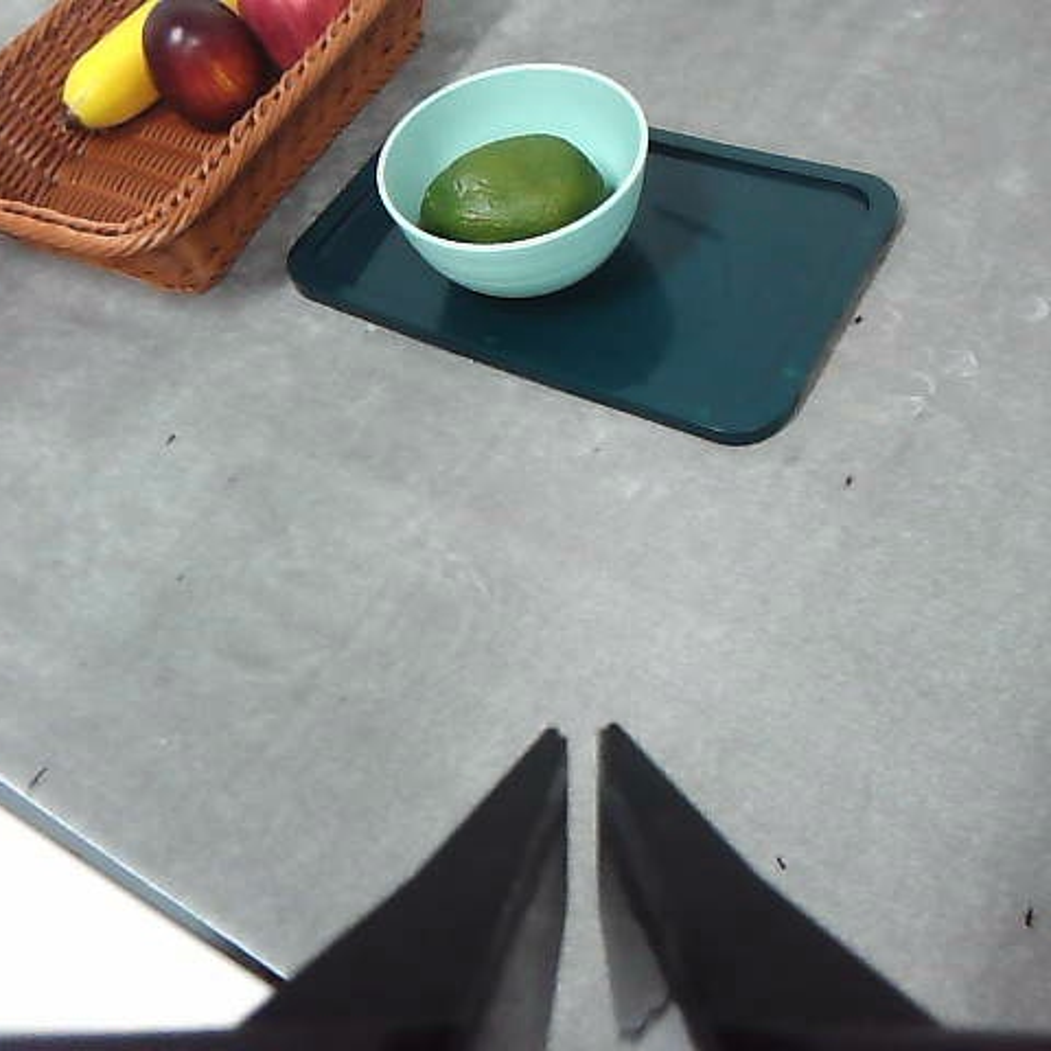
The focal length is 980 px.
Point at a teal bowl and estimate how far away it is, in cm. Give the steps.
Pixel: (535, 268)
Edges: (377, 180), (640, 180)
Size in pixels = 640 - 377 = 263 px
Physical size ≈ 11.5 cm
Distance from the camera = focal length · physical size / size in pixels = 980 · 11.5 / 263 = 42.9 cm
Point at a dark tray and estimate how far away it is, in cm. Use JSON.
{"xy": [736, 287], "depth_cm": 44.4}
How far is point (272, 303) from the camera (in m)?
0.488
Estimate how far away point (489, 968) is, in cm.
7.3
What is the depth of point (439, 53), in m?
0.578
